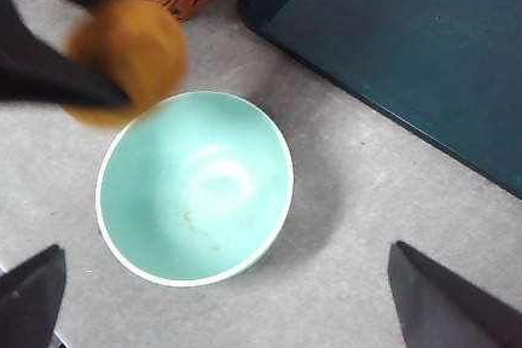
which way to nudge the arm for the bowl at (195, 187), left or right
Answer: Left
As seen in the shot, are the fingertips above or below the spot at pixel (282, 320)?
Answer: Above
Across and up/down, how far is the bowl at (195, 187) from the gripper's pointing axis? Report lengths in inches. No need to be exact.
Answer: Left by 1 inch and down by 4 inches
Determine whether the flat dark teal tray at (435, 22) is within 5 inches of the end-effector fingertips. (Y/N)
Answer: N
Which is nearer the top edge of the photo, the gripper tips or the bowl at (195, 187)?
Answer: The bowl at (195, 187)
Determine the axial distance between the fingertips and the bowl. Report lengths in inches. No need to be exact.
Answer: 9 inches
